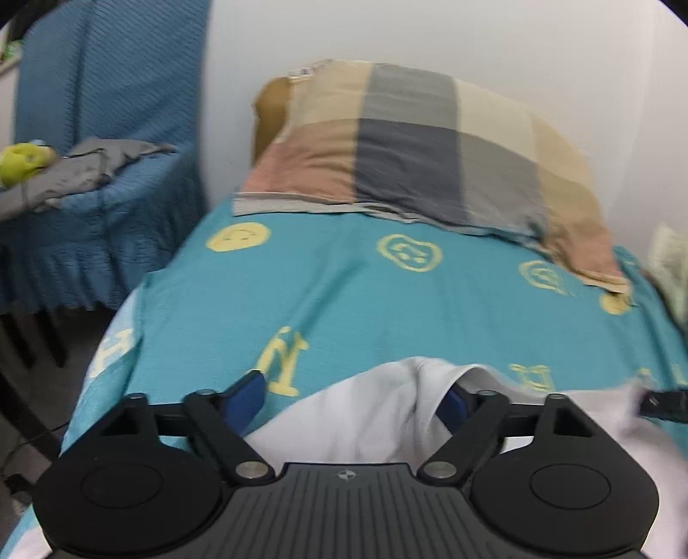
distance from camera to the surface at x=593, y=190 - 49 centimetres.
the surface at x=481, y=74 depth value - 59 centimetres.
depth of the surface at x=547, y=310 - 26 centimetres.
the surface at x=440, y=195 distance to camera - 42 centimetres.
the surface at x=456, y=81 depth estimate - 47 centimetres.
nearer to lens (the surface at x=355, y=349 / the surface at x=318, y=176) - The surface at x=355, y=349.
